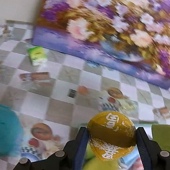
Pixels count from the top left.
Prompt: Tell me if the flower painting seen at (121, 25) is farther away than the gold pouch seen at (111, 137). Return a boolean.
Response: True

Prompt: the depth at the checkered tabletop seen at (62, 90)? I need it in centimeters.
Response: Estimated at 33.8 centimeters.

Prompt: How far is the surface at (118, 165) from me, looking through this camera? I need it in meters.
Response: The depth is 0.228 meters.

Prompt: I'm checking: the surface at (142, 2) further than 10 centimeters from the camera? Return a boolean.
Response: True

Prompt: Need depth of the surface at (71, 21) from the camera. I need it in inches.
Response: Close to 14.1 inches.

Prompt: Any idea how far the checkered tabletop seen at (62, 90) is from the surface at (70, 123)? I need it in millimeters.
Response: That's roughly 93 millimeters.

